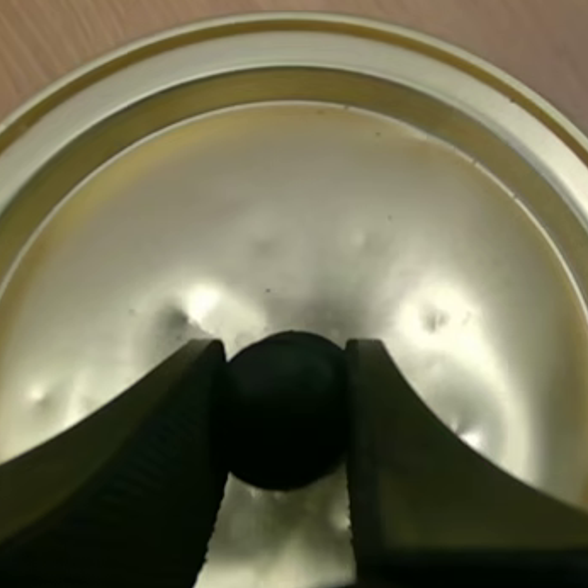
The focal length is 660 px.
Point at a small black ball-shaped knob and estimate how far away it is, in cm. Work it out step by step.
Pixel: (286, 417)
Edges: (282, 333), (282, 490)
Apparent size = 490 − 333 = 157 px
Real size ≈ 2.7 cm
Distance from the camera = focal length × real size / apparent size = 660 × 2.7 / 157 = 11.4 cm
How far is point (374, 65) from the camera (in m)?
0.148
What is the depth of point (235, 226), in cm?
14.7
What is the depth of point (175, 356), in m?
0.114
